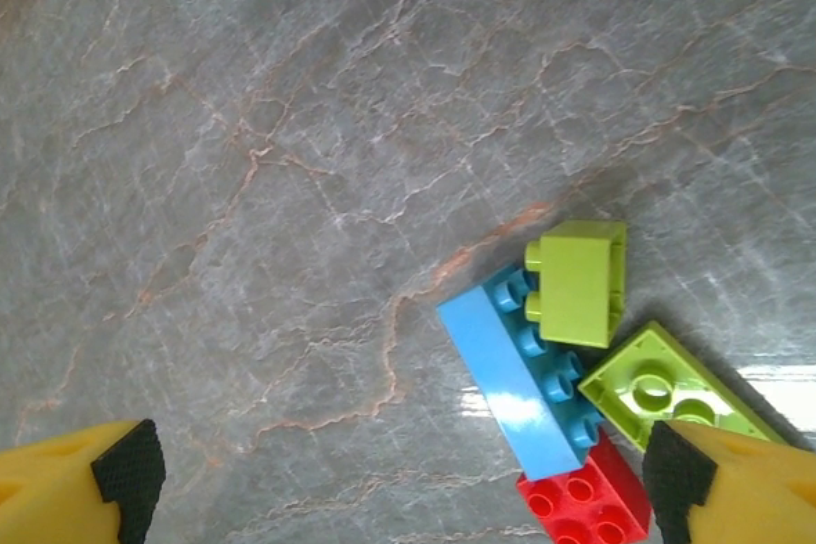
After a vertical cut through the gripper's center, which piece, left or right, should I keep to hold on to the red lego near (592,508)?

right

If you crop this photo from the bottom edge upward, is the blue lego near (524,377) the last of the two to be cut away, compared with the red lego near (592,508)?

yes

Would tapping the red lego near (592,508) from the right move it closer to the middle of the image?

yes

